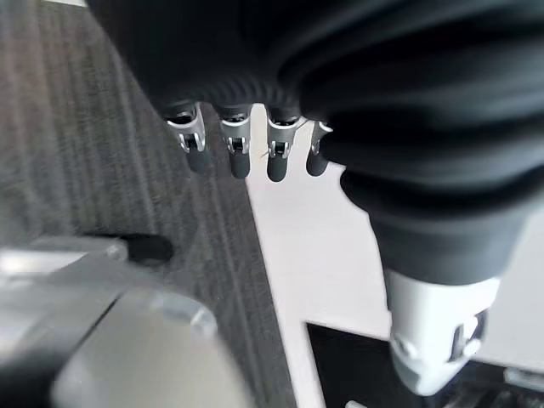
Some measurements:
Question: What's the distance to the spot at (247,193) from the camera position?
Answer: Along the camera's viewing axis, the spot at (247,193) is 76.8 centimetres out.

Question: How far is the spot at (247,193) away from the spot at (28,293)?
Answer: The spot at (247,193) and the spot at (28,293) sit about 65.8 centimetres from each other.

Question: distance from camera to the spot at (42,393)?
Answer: Relative to the camera, the spot at (42,393) sits at a depth of 8.5 centimetres.

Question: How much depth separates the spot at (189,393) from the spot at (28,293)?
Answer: Measured from the camera, the spot at (28,293) sits behind the spot at (189,393) by 2.4 centimetres.

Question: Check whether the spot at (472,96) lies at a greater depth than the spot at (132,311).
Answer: nope

